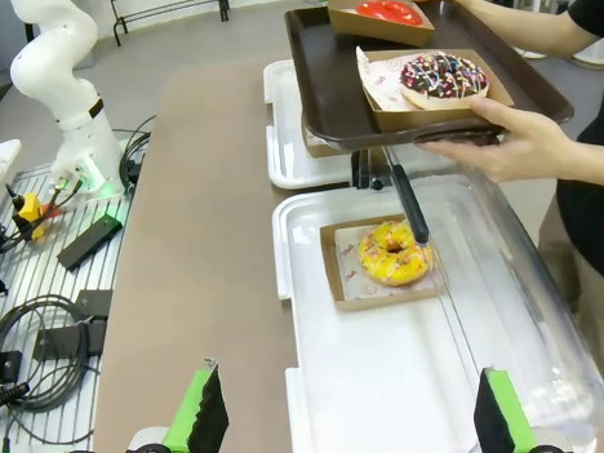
I need the actual distance from the white tray near [341, 447] to the yellow donut near [392, 253], not the on-screen one.
1) 0.250 m 2) 0.126 m
1
depth of the spot at [127, 53]
1) 5.126 m 2) 2.519 m 3) 3.594 m
3
Am I right that the white tray near [341, 447] is closer to the camera than the yellow donut near [392, 253], or not?
1) No 2) Yes
2
What distance is the spot at [17, 319] from the camera at?
1) 1.156 m 2) 0.775 m 3) 1.724 m
2
Figure out whether the spot at [136, 10] or the spot at [287, 63] is nearer the camera.
1) the spot at [287, 63] 2) the spot at [136, 10]
1
how far is the spot at [17, 319] from the spot at [136, 10] in real life
1) 12.643 m 2) 22.789 m 3) 3.891 m 4) 7.014 m
3
